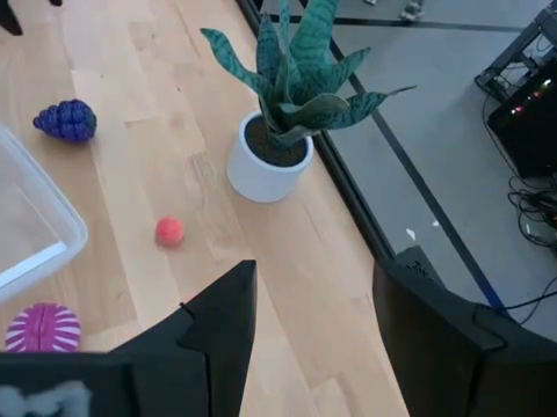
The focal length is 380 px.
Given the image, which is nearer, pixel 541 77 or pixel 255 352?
pixel 255 352

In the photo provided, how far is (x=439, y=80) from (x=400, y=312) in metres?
2.71

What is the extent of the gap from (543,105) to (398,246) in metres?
1.30

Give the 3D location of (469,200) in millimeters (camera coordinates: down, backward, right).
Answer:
(-39, -1941, 990)

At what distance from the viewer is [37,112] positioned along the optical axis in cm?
44.7

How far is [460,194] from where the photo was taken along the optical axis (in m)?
1.94

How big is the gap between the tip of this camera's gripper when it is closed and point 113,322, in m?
0.32

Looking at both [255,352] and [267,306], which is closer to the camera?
[255,352]

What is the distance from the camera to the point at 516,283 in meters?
1.74

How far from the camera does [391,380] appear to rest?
1.385ft

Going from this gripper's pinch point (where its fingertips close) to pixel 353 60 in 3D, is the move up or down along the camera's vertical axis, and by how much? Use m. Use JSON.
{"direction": "up", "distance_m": 0.156}

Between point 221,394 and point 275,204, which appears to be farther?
point 275,204

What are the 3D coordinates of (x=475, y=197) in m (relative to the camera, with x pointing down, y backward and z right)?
(-0.058, -1.964, 1.033)

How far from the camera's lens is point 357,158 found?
1.83 meters

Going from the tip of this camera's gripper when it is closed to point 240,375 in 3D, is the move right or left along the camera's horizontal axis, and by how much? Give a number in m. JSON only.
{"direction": "left", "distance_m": 0.019}

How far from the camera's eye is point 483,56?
2.80m

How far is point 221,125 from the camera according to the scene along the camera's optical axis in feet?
1.74

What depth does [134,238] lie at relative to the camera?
410mm

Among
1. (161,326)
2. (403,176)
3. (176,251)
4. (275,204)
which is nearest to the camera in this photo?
(161,326)

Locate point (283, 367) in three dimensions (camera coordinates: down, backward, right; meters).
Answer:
(0.168, -0.392, 0.005)

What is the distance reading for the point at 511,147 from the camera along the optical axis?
2.27 metres

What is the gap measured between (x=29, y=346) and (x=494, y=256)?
1.94 m

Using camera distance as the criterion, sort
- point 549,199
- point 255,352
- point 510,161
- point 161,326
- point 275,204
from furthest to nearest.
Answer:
point 510,161
point 549,199
point 275,204
point 255,352
point 161,326

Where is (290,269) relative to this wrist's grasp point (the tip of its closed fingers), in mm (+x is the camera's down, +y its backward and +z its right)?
(54, -343, 4)

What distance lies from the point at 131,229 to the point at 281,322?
0.641ft

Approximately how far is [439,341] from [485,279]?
6.197ft

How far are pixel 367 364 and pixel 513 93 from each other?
2607mm
